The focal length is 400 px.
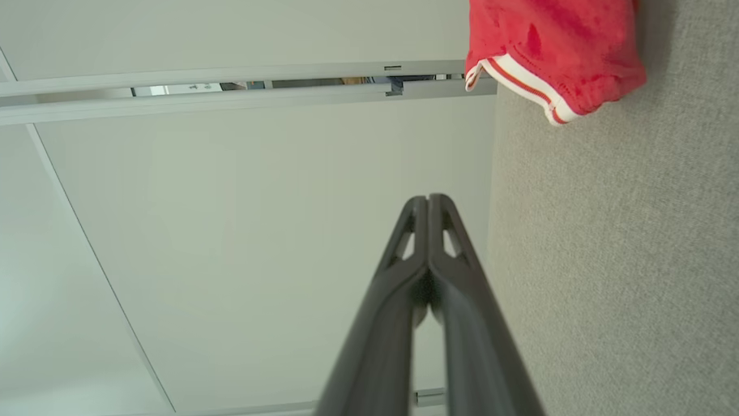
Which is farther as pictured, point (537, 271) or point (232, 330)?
point (232, 330)

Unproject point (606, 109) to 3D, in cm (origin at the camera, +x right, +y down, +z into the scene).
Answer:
(14.1, -5.9, 22.0)

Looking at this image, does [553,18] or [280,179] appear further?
[280,179]

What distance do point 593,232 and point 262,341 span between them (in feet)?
3.702

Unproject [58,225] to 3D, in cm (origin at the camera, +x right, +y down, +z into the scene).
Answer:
(-75.1, 3.9, 103.9)

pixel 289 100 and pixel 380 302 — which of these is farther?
pixel 289 100

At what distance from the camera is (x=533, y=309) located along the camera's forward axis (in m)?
0.385

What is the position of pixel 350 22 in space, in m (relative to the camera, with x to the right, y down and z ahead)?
(-0.039, -0.368, 0.772)

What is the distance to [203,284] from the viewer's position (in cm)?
112.3

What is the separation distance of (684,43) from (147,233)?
44.61 inches

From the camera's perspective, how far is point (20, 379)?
1341mm

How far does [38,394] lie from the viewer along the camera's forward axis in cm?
137.9

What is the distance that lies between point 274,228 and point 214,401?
2.271 ft

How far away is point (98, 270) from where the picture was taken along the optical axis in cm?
110.7

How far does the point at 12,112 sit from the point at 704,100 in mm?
1183

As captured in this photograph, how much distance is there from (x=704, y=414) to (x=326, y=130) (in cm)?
80.7

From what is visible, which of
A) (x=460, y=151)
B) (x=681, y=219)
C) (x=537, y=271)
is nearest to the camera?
(x=681, y=219)

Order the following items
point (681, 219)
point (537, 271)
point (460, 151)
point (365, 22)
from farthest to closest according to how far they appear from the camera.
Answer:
point (460, 151) → point (365, 22) → point (537, 271) → point (681, 219)

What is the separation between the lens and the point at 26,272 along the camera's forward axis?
1119 mm

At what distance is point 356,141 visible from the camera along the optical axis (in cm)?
90.0

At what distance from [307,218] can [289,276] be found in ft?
0.609

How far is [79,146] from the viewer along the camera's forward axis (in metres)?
0.935

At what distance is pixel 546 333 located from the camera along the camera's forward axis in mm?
353
